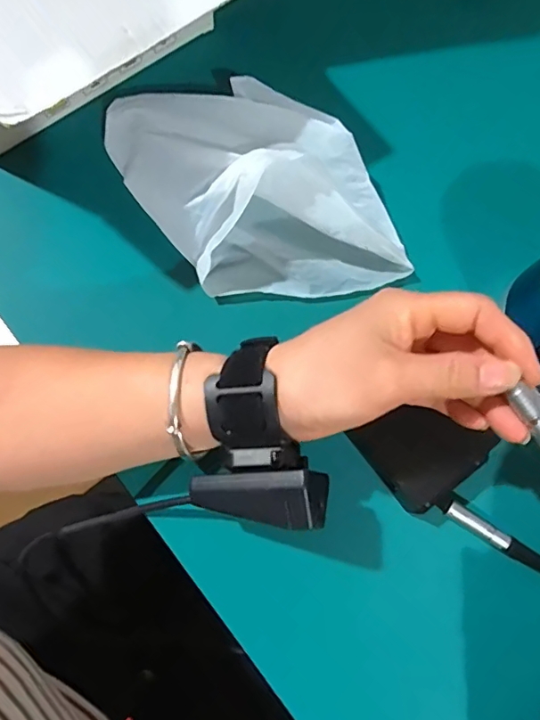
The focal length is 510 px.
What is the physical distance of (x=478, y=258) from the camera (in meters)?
0.370

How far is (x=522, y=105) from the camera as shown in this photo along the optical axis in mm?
394

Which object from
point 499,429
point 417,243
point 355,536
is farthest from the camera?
point 417,243

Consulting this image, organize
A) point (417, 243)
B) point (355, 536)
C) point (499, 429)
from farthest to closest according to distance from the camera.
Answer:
point (417, 243)
point (355, 536)
point (499, 429)

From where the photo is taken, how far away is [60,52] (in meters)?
0.256

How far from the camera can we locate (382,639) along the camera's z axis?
12.25 inches

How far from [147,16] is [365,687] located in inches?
15.54

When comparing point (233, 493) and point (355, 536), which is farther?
point (355, 536)

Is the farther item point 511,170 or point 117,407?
point 511,170

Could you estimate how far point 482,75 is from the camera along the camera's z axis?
403 millimetres

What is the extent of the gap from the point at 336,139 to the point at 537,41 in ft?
0.718

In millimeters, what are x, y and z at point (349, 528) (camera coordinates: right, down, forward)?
(50, 105, 318)

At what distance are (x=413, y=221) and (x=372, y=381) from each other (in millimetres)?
190

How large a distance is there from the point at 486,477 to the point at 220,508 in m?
0.171

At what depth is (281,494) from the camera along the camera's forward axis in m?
0.256

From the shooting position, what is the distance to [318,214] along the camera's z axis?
1.074 feet

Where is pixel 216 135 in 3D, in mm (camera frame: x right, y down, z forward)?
(-34, -145, 332)

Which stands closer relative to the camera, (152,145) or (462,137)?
(152,145)

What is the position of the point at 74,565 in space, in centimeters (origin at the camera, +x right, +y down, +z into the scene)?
(-17.1, 17.9, 44.8)

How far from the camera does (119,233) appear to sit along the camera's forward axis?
466mm

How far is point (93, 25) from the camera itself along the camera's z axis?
25.8 cm

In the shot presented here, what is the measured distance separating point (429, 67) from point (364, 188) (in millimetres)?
150

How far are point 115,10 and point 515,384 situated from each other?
10.63 inches
